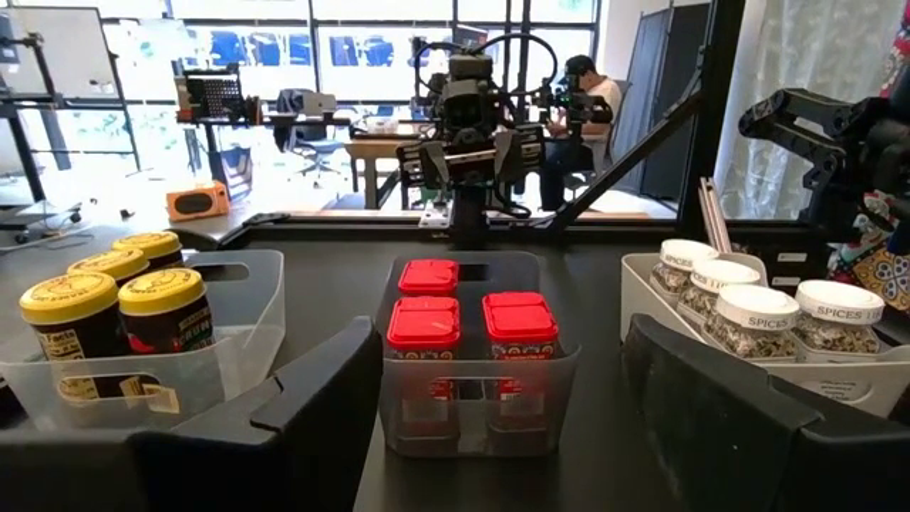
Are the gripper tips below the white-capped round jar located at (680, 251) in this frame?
Yep.
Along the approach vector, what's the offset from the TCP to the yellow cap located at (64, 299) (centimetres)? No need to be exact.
17 centimetres.
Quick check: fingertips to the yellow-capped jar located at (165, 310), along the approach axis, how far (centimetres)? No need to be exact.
18 centimetres.
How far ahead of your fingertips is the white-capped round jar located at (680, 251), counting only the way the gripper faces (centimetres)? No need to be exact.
29 centimetres.
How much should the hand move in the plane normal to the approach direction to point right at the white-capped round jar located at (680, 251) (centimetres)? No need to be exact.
Right 19 centimetres, down 8 centimetres.
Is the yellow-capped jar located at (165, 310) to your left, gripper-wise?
Yep.
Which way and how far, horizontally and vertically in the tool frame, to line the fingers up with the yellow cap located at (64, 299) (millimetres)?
Left 268 millimetres, down 69 millimetres.
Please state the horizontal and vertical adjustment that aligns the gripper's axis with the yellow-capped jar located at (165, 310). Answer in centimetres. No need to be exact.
Left 21 centimetres, down 8 centimetres.
